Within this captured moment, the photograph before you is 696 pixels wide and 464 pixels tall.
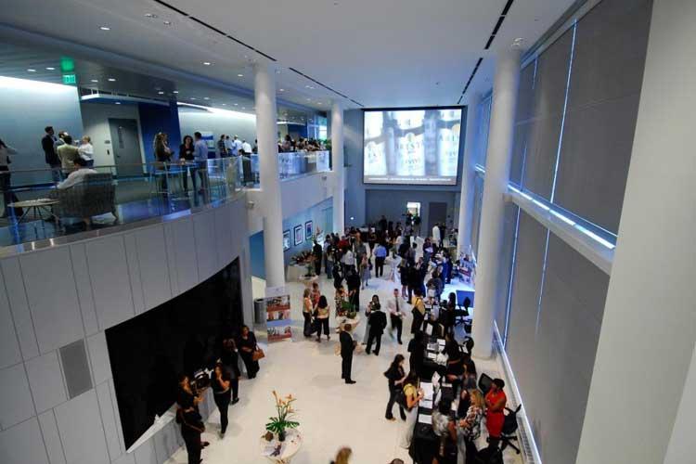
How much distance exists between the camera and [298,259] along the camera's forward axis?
607 inches

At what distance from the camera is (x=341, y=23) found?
245 inches

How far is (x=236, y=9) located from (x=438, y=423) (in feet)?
23.0

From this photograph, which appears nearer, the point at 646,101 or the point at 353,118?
the point at 646,101

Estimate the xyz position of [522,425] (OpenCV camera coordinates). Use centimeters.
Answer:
(310, 345, 649)

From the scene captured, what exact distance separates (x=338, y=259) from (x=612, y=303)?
11790 millimetres

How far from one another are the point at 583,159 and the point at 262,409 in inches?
275

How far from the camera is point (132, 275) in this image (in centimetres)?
558

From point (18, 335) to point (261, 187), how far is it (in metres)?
6.63

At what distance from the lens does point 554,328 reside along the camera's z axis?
5383 mm

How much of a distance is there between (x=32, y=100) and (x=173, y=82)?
3.66 metres

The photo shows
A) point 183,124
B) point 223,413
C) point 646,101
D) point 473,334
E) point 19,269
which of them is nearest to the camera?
point 646,101

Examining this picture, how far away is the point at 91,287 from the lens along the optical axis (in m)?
5.00

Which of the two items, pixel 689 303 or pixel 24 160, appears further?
pixel 24 160

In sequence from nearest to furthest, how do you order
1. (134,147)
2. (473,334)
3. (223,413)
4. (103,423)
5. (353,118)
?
(103,423) → (223,413) → (473,334) → (134,147) → (353,118)

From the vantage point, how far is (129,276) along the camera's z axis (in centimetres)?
553

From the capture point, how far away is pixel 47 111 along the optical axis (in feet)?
34.2

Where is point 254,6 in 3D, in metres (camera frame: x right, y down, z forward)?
(-1.41, -3.41, 5.52)

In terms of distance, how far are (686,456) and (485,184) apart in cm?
733

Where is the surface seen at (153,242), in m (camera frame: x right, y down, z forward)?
(-3.17, 0.17, 5.94)

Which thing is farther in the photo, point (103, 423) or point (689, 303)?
point (103, 423)

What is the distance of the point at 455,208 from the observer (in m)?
21.9

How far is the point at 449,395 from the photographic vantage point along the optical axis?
6340 millimetres
